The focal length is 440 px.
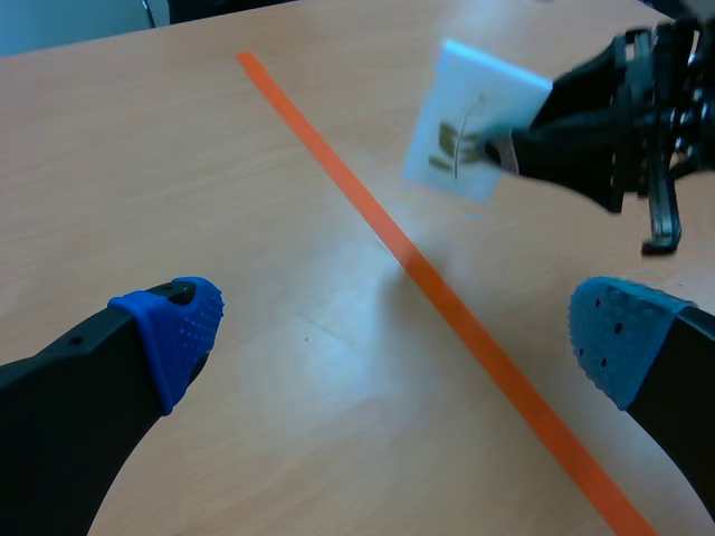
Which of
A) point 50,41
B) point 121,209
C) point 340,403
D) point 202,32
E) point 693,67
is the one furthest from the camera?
point 50,41

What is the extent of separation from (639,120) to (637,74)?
0.076 feet

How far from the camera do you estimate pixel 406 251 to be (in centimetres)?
33.0

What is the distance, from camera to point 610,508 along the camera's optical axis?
243 millimetres

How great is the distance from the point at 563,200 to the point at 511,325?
135mm

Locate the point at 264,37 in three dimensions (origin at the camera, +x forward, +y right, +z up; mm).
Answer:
(475, -106, 261)

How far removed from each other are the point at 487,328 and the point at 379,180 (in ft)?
0.50

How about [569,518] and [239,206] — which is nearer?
[569,518]

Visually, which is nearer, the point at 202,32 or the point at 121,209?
the point at 121,209

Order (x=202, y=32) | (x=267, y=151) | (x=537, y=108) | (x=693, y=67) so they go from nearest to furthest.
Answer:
(x=693, y=67)
(x=537, y=108)
(x=267, y=151)
(x=202, y=32)

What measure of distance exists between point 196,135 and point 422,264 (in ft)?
0.76

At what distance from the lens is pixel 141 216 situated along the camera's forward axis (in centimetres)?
33.5

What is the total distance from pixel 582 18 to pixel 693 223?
319 millimetres

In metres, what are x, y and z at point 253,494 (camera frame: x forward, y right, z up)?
(0.237, -0.059, -0.119)

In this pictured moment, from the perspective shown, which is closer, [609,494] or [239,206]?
[609,494]

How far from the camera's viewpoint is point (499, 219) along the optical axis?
1.156ft

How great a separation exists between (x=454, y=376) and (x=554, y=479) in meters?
0.08

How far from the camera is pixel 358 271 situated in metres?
0.32

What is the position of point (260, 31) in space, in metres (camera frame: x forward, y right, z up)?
(0.480, -0.110, 0.270)

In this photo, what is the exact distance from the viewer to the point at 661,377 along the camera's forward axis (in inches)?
3.30

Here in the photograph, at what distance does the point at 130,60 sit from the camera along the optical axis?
441 mm

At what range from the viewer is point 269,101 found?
0.42 m

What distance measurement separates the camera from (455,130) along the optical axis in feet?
0.84
